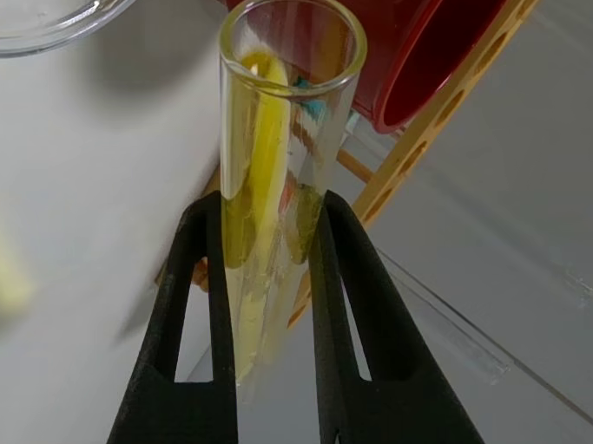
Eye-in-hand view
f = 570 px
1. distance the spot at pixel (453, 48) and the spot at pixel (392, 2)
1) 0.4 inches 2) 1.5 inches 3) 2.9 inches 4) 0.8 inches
3) 2.9 inches
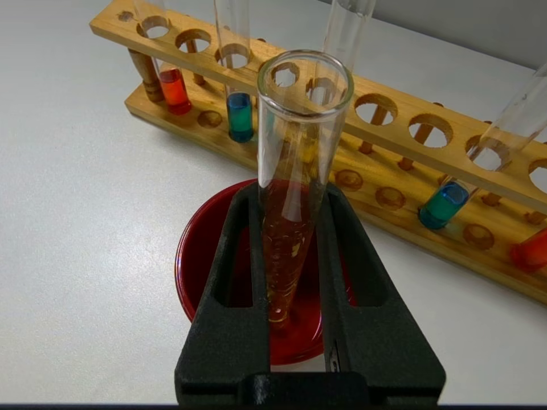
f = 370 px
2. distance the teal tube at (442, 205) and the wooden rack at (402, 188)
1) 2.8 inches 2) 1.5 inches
2) 1.5 inches
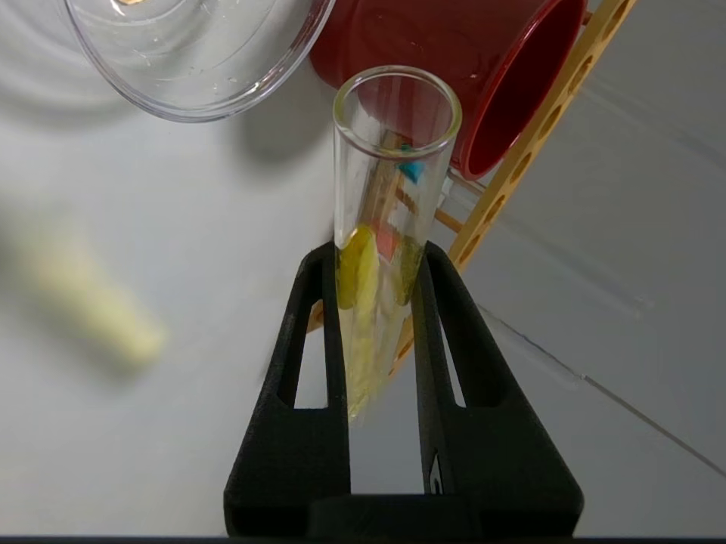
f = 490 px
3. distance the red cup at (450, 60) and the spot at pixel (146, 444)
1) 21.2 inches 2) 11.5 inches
2) 11.5 inches
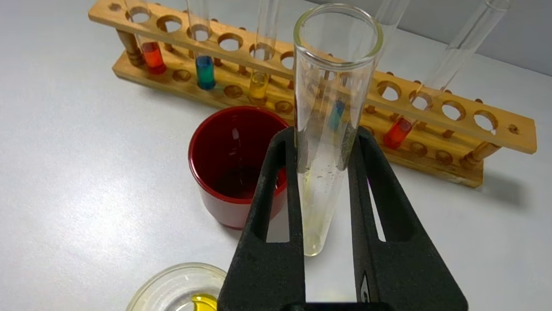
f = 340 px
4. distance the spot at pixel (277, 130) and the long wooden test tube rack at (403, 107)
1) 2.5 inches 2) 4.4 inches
2) 4.4 inches
